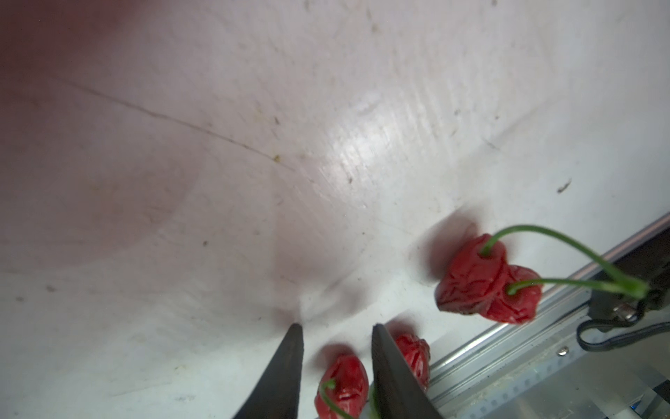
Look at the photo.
The distance between the lens and pixel (269,243) is 78 mm.
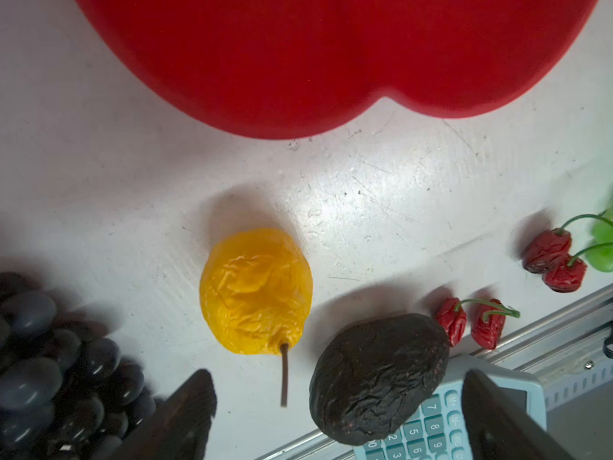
The distance between the lens and pixel (432,312) is 213 mm.
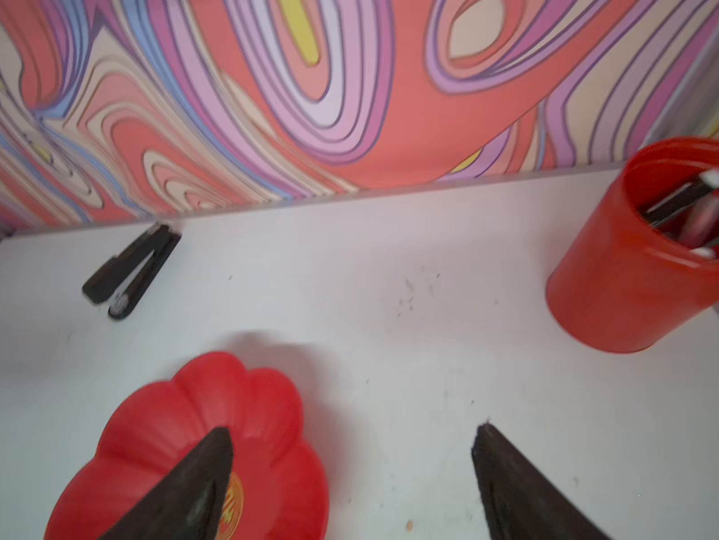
The distance between the lens and pixel (64,397) is 387 mm.
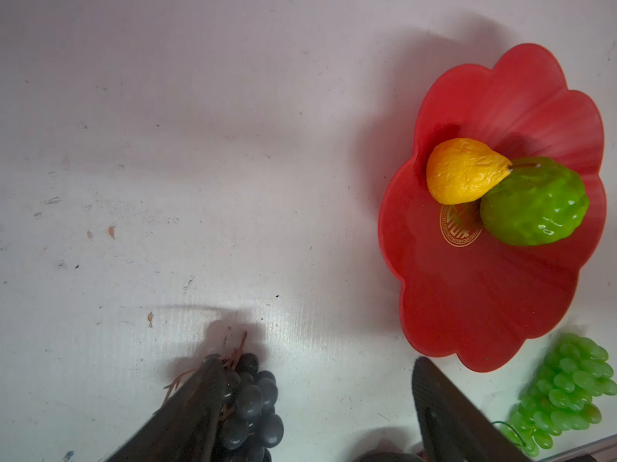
The distance between the lens and pixel (235,213) is 198 mm.
